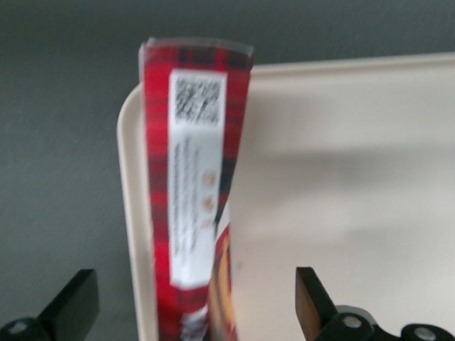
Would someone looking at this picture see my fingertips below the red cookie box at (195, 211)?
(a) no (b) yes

b

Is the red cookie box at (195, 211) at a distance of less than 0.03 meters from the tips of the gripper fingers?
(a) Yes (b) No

b

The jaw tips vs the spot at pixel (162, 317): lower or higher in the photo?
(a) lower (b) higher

b

